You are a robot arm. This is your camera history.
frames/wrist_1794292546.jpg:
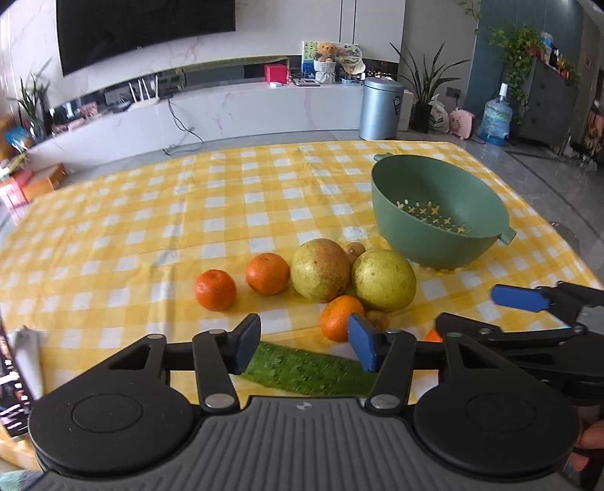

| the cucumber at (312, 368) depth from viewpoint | 20.9 cm |
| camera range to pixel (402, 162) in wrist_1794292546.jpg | 39.4 cm |
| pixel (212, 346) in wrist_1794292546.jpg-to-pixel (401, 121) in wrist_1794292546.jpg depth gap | 169.2 cm |
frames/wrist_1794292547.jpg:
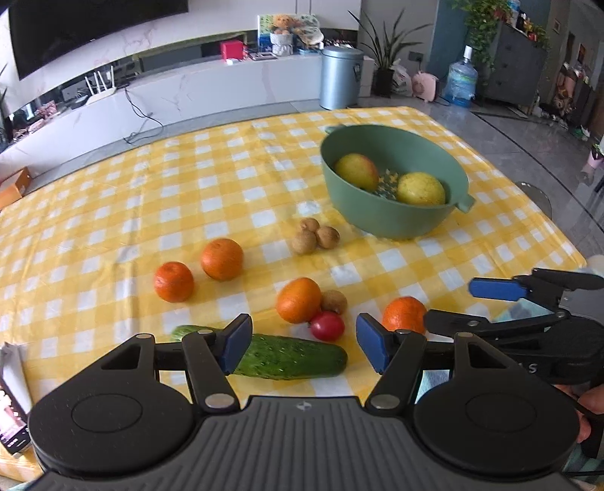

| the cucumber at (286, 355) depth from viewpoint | 21.5 cm |
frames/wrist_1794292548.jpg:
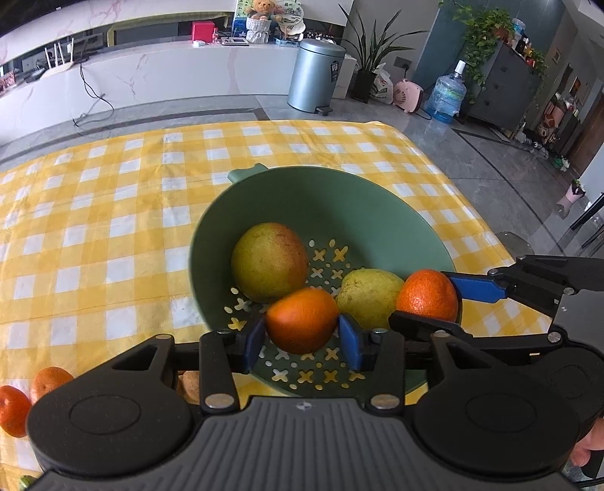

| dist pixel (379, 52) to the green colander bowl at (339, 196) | 186.8 cm |
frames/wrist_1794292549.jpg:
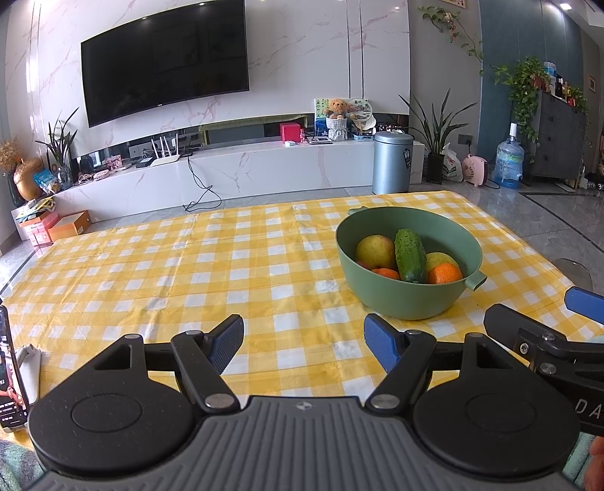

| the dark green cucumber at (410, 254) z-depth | 30.9 cm |
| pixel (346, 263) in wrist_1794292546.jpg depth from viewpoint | 27.5 cm |
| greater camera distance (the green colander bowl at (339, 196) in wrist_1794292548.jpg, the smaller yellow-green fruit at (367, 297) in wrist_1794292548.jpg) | the green colander bowl |
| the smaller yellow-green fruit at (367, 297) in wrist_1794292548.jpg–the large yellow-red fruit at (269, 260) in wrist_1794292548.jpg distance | 7.7 cm |
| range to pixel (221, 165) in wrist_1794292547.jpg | 44.7 cm |
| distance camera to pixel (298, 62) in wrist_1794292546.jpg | 161.6 cm |
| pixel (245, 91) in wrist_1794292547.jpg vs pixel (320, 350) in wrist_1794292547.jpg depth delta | 128.3 cm |
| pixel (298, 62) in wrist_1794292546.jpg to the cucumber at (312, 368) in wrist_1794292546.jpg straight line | 197.7 cm |
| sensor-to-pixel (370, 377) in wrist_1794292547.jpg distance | 23.8 cm |
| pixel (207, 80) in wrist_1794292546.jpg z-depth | 156.3 cm |
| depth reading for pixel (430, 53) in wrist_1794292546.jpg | 166.0 cm |
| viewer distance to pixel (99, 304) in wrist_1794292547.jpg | 26.9 cm |
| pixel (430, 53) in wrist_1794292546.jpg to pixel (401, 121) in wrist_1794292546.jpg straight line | 72.8 cm |
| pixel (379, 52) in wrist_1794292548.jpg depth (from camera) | 151.1 cm |
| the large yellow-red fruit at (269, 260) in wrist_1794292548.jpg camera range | 20.6 cm |
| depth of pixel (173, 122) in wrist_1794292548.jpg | 113.3 cm |
